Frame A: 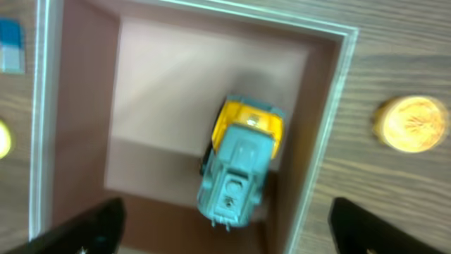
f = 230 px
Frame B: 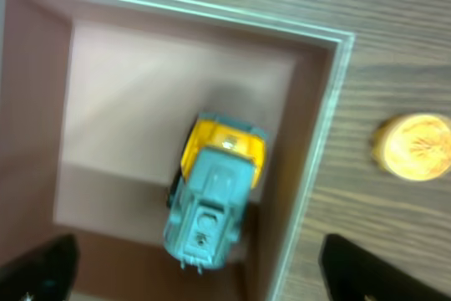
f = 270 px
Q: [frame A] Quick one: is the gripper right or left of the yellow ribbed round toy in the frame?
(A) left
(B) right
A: (A) left
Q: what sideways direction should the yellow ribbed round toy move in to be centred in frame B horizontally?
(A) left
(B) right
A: (A) left
